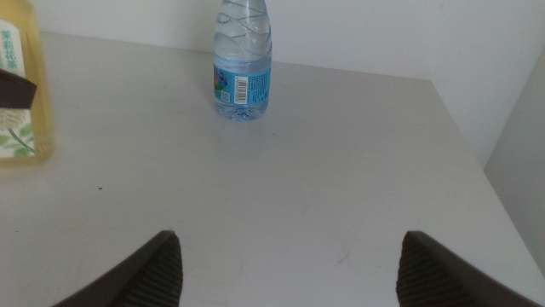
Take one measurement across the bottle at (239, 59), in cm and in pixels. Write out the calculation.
Physical size ≈ 6.1 cm
Endpoints: (215, 59), (271, 61)
Apparent size = √((271 − 215)² + (61 − 59)²) = 56 px
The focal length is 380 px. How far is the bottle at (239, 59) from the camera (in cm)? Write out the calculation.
Depth = focal length × physical size / apparent size = 380 × 6.1 / 56 = 41.4 cm
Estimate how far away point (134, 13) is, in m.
0.594
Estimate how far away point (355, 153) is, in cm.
41.8
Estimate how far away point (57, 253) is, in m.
0.275
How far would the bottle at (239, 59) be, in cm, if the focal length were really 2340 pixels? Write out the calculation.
Depth = focal length × physical size / apparent size = 2340 × 6.1 / 56 = 254.9 cm
